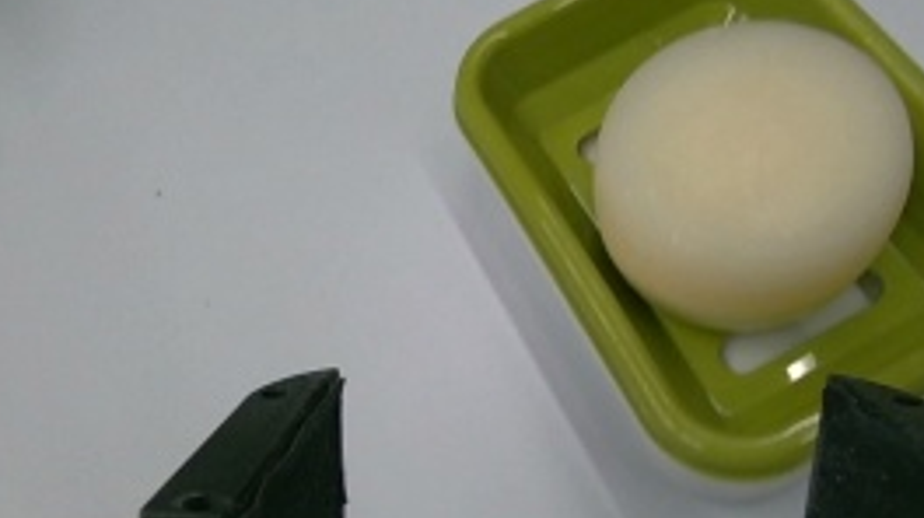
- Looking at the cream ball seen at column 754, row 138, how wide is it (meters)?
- Around 0.063 m.
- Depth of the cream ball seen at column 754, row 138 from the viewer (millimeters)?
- Around 156 mm.
